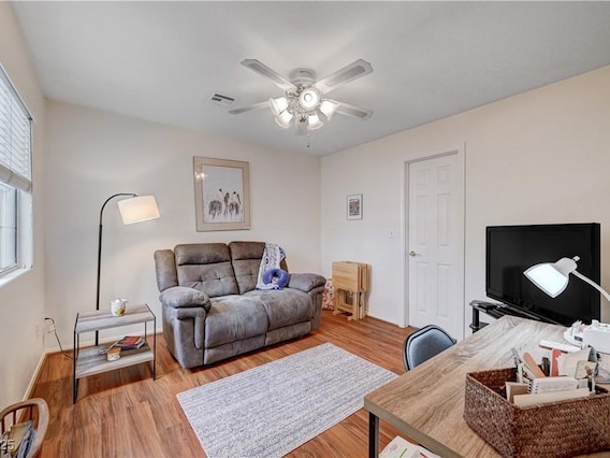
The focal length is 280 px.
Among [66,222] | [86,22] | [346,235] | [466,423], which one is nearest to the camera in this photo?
[466,423]

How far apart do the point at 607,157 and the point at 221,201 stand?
12.0 ft

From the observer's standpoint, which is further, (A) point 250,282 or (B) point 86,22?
(A) point 250,282

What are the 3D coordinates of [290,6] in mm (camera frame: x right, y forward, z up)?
(-81, 1503, 1187)

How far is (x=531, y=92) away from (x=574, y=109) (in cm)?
35

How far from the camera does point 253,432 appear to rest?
1.70 metres

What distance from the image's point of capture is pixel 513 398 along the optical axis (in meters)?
0.71

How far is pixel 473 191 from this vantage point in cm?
289

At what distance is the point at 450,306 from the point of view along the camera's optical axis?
10.4 ft

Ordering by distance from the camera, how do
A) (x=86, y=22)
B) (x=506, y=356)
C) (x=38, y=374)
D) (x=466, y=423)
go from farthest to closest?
1. (x=38, y=374)
2. (x=86, y=22)
3. (x=506, y=356)
4. (x=466, y=423)

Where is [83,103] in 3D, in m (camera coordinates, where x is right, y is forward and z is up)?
(-2.19, 2.71, 1.23)

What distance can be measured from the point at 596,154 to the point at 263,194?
11.2 ft

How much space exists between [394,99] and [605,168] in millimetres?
1648

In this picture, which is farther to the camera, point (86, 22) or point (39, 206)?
point (39, 206)

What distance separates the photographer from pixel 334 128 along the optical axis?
11.1 feet

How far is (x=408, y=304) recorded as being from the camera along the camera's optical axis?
3576mm

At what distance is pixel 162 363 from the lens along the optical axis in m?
2.52

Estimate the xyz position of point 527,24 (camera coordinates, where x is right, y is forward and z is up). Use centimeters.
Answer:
(129, 167, 119)

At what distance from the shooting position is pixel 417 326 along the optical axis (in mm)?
3518

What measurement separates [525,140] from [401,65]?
54.6 inches

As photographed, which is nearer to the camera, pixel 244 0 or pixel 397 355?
pixel 244 0

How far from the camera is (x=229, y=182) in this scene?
12.3 ft

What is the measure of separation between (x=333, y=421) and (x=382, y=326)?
1.95m
